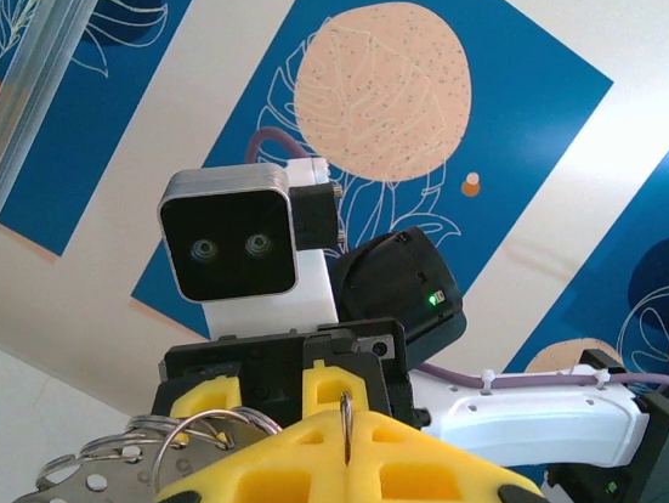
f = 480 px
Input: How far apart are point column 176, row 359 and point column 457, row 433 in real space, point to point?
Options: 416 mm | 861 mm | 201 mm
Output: 201 mm
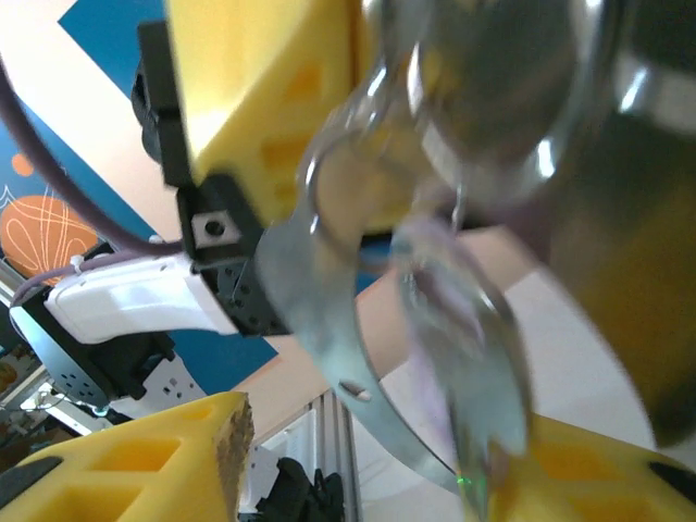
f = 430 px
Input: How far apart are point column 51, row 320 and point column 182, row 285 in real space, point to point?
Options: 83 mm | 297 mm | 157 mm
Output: 157 mm
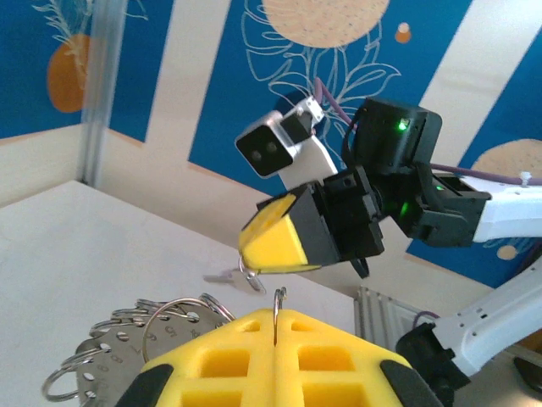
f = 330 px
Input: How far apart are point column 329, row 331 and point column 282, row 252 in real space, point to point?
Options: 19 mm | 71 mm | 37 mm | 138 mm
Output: 138 mm
